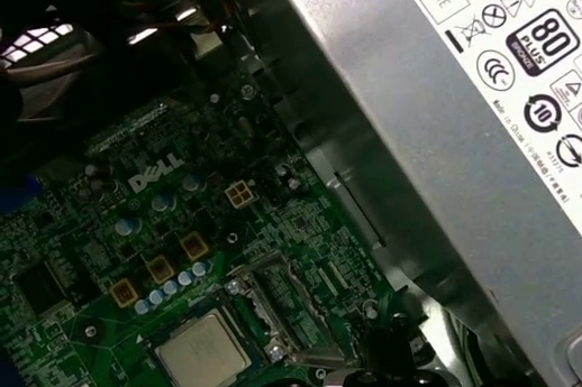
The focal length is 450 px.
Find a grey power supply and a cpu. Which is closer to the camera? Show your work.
Grey power supply: at (494, 114), depth ≈ 7.7 cm
Cpu: at (202, 357), depth ≈ 19.7 cm
Compare the depths: 7.7 < 19.7
Closer: grey power supply
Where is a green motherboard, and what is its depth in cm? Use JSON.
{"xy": [101, 258], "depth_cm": 20.4}
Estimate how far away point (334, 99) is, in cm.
9.7
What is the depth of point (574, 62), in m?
0.079
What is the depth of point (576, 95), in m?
0.079
